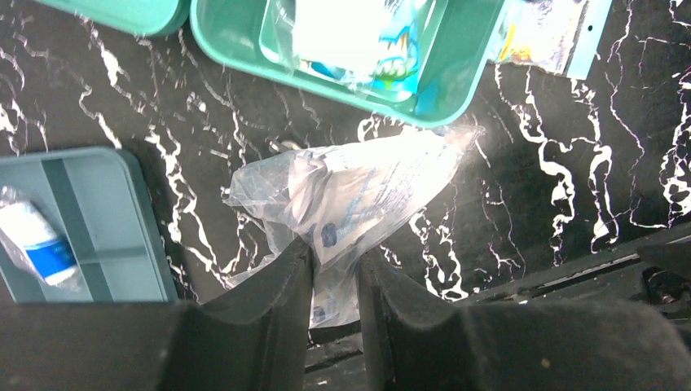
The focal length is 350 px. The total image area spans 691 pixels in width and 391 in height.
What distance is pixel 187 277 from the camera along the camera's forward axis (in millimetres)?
373

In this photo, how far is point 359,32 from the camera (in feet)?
0.768

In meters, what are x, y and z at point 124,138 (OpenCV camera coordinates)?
(-0.201, -0.057, 0.327)

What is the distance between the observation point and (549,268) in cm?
36.6

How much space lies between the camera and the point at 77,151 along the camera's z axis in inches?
11.88

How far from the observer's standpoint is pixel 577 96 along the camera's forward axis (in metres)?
0.310

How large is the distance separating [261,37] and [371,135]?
0.413 feet

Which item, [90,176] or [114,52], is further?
[90,176]

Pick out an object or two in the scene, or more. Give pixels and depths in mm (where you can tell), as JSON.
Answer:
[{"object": "small blue-labelled bottle", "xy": [28, 236], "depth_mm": 328}, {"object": "blue-teal tray", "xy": [90, 221], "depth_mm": 351}, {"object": "clear plastic bag", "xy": [359, 191]}]

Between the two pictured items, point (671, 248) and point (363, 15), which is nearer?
point (363, 15)

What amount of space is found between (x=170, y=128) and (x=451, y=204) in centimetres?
27.5

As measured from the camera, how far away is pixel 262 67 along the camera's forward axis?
0.193 meters

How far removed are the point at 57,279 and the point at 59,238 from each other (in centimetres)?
4.1

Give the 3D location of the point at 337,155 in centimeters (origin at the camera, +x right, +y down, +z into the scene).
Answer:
(0.0, -1.4, 11.8)

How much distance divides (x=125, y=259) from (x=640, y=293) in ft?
1.806

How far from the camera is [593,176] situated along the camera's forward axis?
1.093 feet

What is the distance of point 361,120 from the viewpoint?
0.319 meters

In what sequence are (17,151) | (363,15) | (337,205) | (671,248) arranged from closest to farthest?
(337,205) → (363,15) → (671,248) → (17,151)
